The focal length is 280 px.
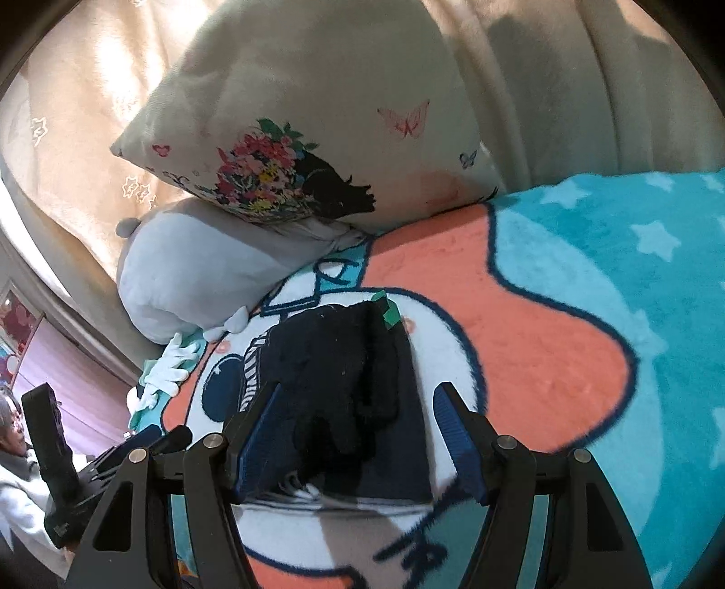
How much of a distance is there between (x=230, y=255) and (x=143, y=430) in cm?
22.7

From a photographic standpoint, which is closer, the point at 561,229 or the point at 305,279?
the point at 561,229

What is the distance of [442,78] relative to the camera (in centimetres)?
14.7

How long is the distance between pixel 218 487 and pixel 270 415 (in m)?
0.039

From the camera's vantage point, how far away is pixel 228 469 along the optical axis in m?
0.065

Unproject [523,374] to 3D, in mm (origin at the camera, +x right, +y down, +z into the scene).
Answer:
(100, 39, 146)

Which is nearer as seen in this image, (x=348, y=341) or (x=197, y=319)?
(x=348, y=341)

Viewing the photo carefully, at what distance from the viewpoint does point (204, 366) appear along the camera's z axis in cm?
34.2

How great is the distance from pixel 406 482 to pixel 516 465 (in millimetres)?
74

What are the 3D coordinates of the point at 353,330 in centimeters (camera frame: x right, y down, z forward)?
(-0.3, 1.1, 17.0)

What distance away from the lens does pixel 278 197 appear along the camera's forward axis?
0.245 m

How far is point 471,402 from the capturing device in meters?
0.154

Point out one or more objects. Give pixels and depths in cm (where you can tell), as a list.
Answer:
- pants (340, 376): 15.4 cm
- person (13, 453)

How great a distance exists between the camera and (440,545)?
0.102 m

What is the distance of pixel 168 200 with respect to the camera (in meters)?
0.355

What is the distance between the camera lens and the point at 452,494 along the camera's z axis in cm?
12.0

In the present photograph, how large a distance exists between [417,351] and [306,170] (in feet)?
0.566

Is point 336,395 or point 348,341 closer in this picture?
point 336,395
